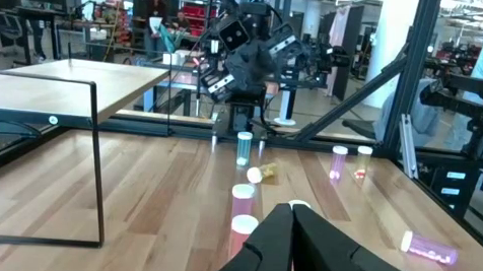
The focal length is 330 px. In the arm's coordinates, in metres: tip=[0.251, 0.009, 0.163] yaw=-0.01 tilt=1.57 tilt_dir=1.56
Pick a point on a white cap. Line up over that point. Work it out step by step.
White cap: pixel (243, 222)
Going straight down, the gripper lands: below the image
Offset right in the image: about -0.021 m
Offset up in the image: about 0.199 m
Image right, in the arm's axes = (cos(yaw), sin(yaw)) = (cos(-0.01), sin(-0.01)) = (1.000, -0.010)
Image up, in the arm's axes = (-sin(yaw), cos(yaw)) = (0.010, 1.000)
Move = offset right * image right + offset up * image up = -0.021 * (1.000, -0.010) + 0.199 * (0.010, 1.000) = (-0.019, 0.199) m
Target = tip + move = (0.251, 0.009) + (-0.019, 0.199) = (0.232, 0.208) m
Length of the move = sqrt((-0.019)^2 + 0.199^2) = 0.200 m
Lined up to begin with (within 0.02 m)? 0.200 >= 0.02, so no
